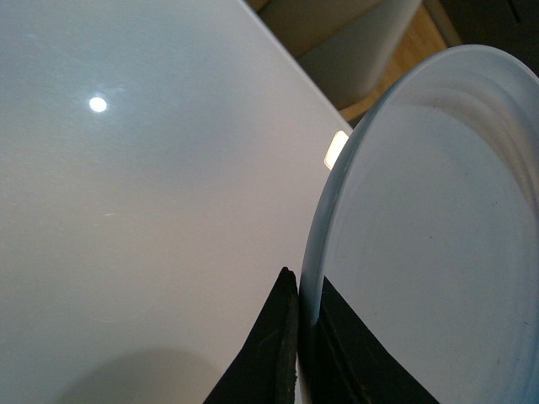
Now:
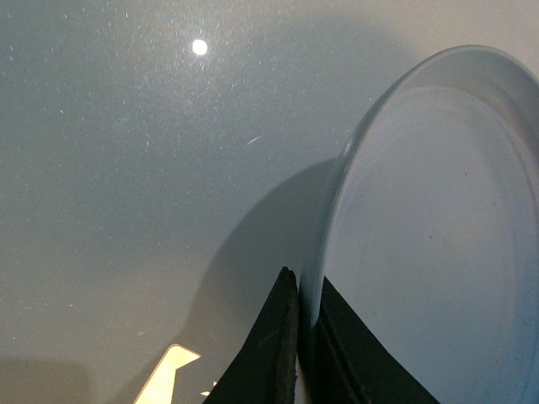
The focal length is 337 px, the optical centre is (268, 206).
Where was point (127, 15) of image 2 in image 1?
out of view
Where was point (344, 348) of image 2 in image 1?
on the gripper
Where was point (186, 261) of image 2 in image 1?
out of view
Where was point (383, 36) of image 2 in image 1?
[91, 164]
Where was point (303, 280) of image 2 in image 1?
on the gripper
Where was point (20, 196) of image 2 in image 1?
out of view
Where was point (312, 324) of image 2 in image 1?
on the gripper
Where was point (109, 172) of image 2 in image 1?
out of view
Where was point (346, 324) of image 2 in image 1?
on the gripper
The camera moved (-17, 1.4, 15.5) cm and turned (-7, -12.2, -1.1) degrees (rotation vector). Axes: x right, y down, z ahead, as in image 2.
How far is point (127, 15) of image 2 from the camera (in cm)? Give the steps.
Match in image 1: out of view, so can't triangulate
Estimated depth ~ 13.9 cm
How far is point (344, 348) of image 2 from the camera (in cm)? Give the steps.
Match in image 1: it moves with the camera, so can't triangulate
Estimated depth ~ 6.9 cm
